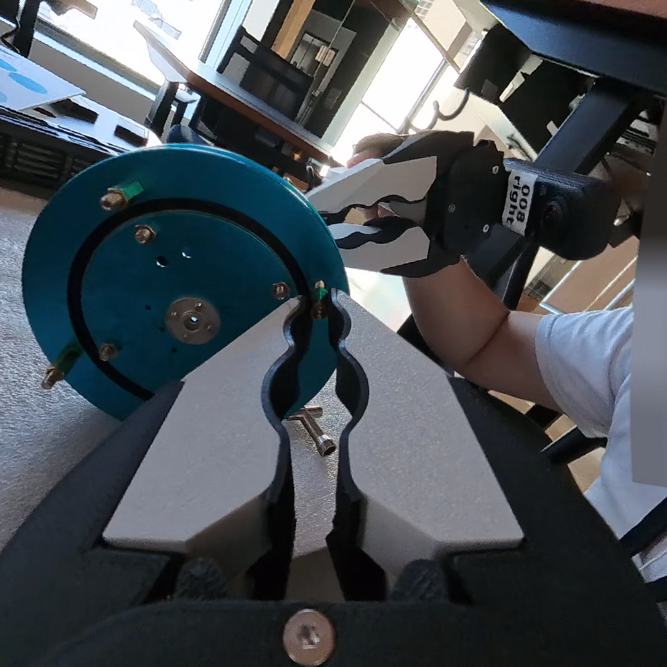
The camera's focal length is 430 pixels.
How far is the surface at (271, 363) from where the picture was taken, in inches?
roughly 3.9 inches

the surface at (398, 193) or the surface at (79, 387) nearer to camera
the surface at (79, 387)

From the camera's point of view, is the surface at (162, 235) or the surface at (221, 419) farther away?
the surface at (162, 235)

